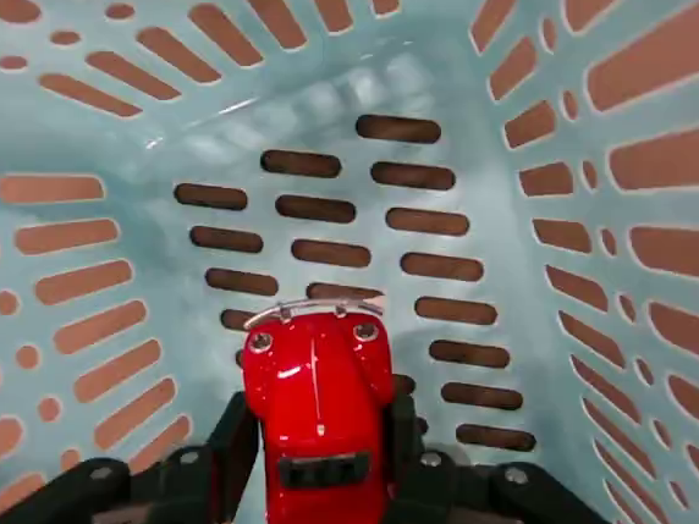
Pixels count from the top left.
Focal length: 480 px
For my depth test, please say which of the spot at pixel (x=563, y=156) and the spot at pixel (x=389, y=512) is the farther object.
The spot at pixel (x=563, y=156).
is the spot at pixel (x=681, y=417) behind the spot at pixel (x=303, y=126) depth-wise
No.
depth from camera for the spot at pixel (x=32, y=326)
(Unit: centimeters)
16.0 cm.
